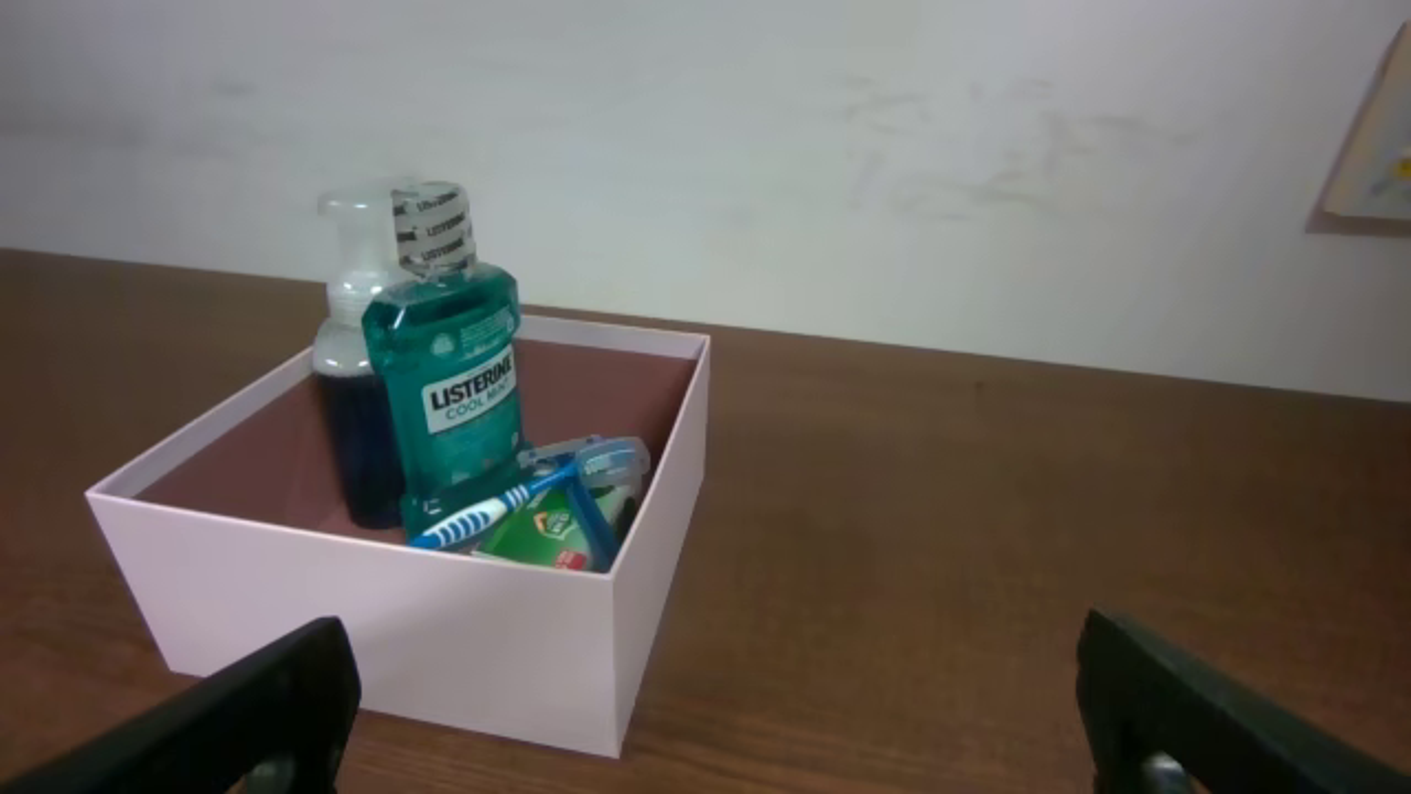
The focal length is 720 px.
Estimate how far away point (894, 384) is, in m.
0.553
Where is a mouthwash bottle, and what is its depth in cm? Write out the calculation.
Location: (437, 320)
Edge pixels: (414, 187), (479, 500)
Size in pixels = √((479 - 414)² + (500 - 187)²) = 320 px
Actual size ≈ 15.0 cm
Distance from the camera = focal length · actual size / size in pixels = 720 · 15.0 / 320 = 33.8 cm
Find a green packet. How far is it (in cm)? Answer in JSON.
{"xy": [536, 539], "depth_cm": 34.0}
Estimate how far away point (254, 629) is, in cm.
27.2
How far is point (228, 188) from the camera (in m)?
0.670
